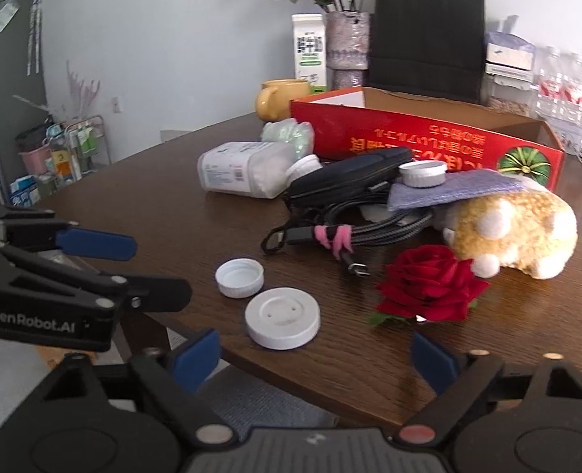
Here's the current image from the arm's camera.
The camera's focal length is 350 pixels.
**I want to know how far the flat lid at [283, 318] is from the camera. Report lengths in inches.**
7.0 inches.

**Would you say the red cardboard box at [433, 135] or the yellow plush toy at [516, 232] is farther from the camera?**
The red cardboard box lies farther out.

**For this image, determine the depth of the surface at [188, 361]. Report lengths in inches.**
About 4.1 inches.

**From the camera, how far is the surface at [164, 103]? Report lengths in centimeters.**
The surface at [164, 103] sits about 129.9 centimeters away.

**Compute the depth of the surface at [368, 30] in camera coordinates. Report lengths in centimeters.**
Roughly 67.9 centimeters from the viewpoint.

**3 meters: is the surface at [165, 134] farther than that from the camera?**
no

